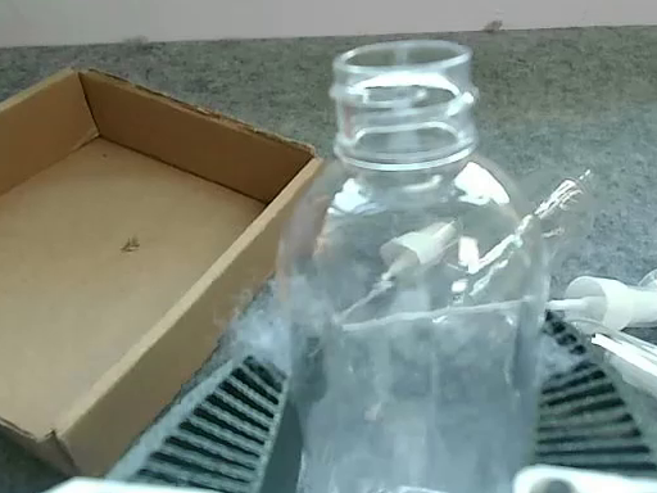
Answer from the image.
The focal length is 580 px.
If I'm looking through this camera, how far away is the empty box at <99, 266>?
268 millimeters.
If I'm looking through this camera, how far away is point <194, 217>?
290 millimeters.
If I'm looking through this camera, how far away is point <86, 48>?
409 millimeters.
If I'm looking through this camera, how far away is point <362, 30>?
434 millimeters.
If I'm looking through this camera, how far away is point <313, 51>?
415 millimeters.
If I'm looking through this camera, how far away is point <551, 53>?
424 millimeters.
